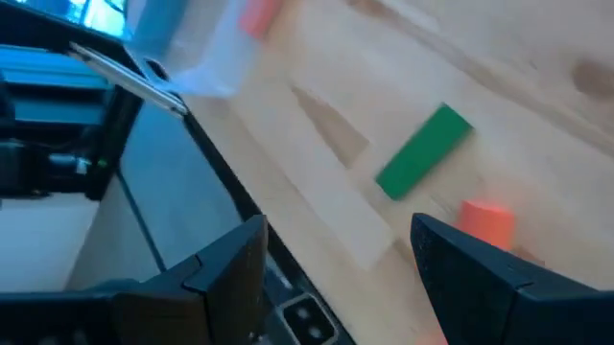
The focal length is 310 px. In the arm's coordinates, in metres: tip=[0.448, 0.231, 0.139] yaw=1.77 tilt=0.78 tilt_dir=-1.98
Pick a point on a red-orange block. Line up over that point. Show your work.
Red-orange block: pixel (487, 222)
Spot straight below the gripper: (455, 207)
Error right in the picture ≈ 0.025 m
Error up in the picture ≈ -0.007 m
Picture right, in the arm's axes = (cos(yaw), sin(yaw)) = (cos(1.77), sin(1.77)) = (-0.198, 0.980)
Picture up, in the arm's axes = (-sin(yaw), cos(yaw)) = (-0.980, -0.198)
Move = error right × picture right + error up × picture up = 0.025 × (-0.198, 0.980) + (-0.007) × (-0.980, -0.198) = (0.002, 0.026) m
Target = tip + move = (0.448, 0.231) + (0.002, 0.026) = (0.450, 0.257) m
Length of the move = √(0.002² + 0.026²) = 0.026 m
Lined up before moving (within 0.02 m)? 0.026 ≥ 0.02, so no
